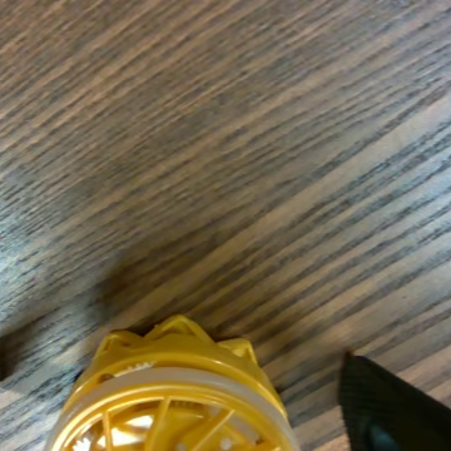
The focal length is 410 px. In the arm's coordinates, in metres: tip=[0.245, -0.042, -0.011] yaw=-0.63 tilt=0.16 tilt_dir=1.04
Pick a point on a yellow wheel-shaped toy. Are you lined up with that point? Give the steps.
Yellow wheel-shaped toy: pixel (167, 399)
Going straight down, the gripper lands at: (169, 373)
Gap right in the picture ≈ 0.000 m
Gap up in the picture ≈ 0.009 m (measured in the arm's xy plane; from this camera angle, the point appears below the landing spot)
Picture right, in the arm's axes = (cos(yaw), sin(yaw)) = (cos(-0.63), sin(-0.63)) = (0.808, -0.589)
Picture up, in the arm's axes = (-sin(yaw), cos(yaw)) = (0.589, 0.808)
Move = gap right * picture right + gap up * picture up = 0.000 * (0.808, -0.589) + 0.009 * (0.589, 0.808) = (0.005, 0.007) m
New position = tip + move = (0.245, -0.042) + (0.005, 0.007) = (0.250, -0.035) m
Distance to move = sqrt(0.005^2 + 0.007^2) = 0.009 m
Lined up (within 0.02 m)? 0.009 < 0.02, so yes
